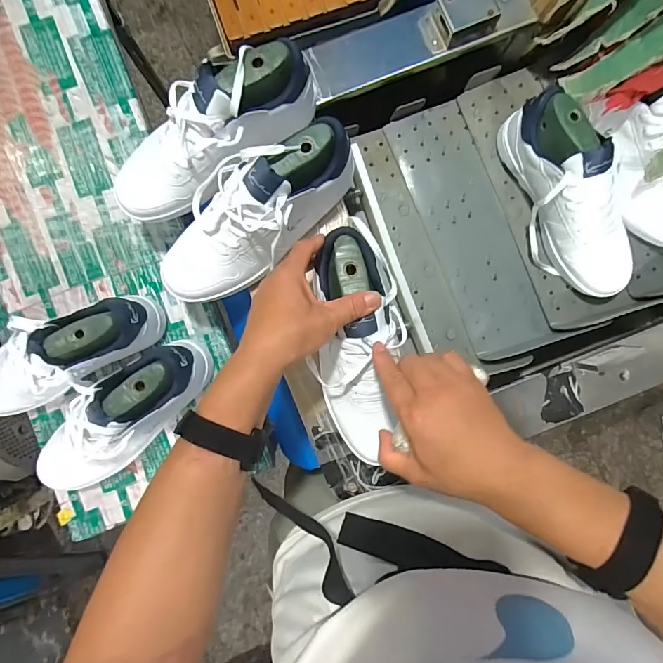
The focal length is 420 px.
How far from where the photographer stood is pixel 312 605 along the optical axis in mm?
420

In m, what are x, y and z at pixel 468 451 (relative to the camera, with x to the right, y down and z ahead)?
(0.113, 0.099, 0.346)

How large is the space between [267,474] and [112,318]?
0.910 meters

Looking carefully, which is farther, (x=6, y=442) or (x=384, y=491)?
(x=6, y=442)

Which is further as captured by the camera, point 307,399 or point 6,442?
point 6,442

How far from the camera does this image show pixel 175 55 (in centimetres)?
131.6

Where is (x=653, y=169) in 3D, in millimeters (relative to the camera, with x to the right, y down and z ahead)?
(408, -205, 534)

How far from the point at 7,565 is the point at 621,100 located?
1.287 metres

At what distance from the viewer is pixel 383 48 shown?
58.2 cm

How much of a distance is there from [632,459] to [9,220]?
1.720 metres

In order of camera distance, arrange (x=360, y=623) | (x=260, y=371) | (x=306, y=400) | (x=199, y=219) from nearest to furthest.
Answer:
(x=360, y=623), (x=260, y=371), (x=199, y=219), (x=306, y=400)

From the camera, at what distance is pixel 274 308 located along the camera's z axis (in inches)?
15.23

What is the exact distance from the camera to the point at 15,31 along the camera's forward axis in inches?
24.49

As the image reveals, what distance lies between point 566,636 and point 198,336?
0.544m

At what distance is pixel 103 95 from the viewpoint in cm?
62.7

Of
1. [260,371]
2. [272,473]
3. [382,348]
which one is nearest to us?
[260,371]

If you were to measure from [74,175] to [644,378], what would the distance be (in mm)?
864

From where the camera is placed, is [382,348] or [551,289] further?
[551,289]

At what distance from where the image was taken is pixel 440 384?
1.201 ft

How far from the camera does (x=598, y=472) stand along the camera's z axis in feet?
4.457

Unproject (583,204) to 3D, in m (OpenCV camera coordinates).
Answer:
(0.311, -0.157, 0.521)

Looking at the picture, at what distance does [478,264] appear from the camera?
625mm

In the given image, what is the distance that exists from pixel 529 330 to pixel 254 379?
459 mm
